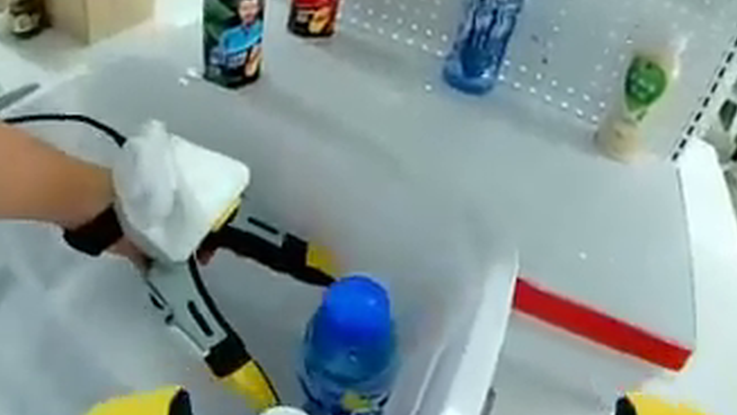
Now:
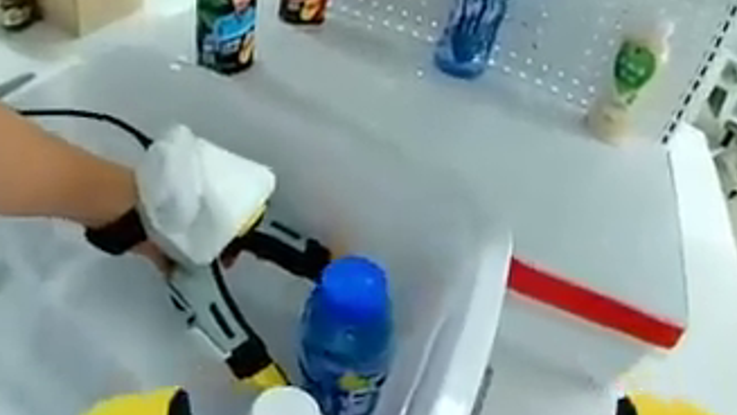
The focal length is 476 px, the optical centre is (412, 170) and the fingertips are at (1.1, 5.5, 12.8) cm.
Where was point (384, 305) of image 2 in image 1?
[386, 325]
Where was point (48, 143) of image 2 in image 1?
[34, 147]
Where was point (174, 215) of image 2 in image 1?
[147, 210]
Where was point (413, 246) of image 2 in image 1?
[416, 266]
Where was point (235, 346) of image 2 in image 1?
[214, 343]
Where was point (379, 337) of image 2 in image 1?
[382, 356]
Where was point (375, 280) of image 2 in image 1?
[378, 301]
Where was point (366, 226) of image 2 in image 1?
[368, 244]
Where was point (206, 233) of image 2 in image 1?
[180, 228]
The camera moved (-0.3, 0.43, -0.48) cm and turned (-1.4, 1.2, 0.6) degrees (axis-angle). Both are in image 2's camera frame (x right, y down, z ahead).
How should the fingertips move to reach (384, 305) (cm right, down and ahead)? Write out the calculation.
Same point in image 1: (386, 325)
Lens distortion: small
With the camera's turn undone = (386, 325) rotated by (1.4, -1.2, -0.6) degrees = (378, 313)
Disparity in y = 313 - 305 = 8 px, too small to triangulate
Depth ≈ 27.5 cm
Right of the camera ≈ -1.7 cm
Down from the camera ≈ 8.1 cm
Offset = (right, down, depth) - fingertips = (-1.7, 8.1, 27.5) - (1.1, 5.5, 12.8) = (-2.8, 2.6, 14.7) cm
Between the fingers? no
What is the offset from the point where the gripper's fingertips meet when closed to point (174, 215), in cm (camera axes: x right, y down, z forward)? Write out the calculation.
Same point in image 1: (147, 210)
Lens distortion: too large to triangulate
Depth ≈ 23.6 cm
Right of the camera ≈ -13.0 cm
Down from the camera ≈ 2.5 cm
Offset = (right, down, depth) - fingertips = (-13.0, 2.5, 23.6) - (1.1, 5.5, 12.8) = (-14.1, -3.0, 10.8) cm
Between the fingers? no
